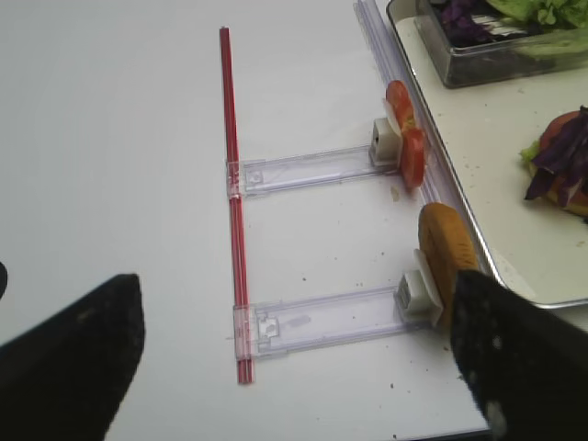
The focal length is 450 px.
With respect to the gripper tips, the lateral displacement of the purple cabbage at <564, 161> is 0.20m right.
The gap between the jaw tips and the red strip is about 0.28m.
The gap from the gripper tips to the tomato slice at <413, 138> is around 0.25m.
The fingertips would draw level with the purple cabbage at <564, 161> after a forward move of 0.22m.
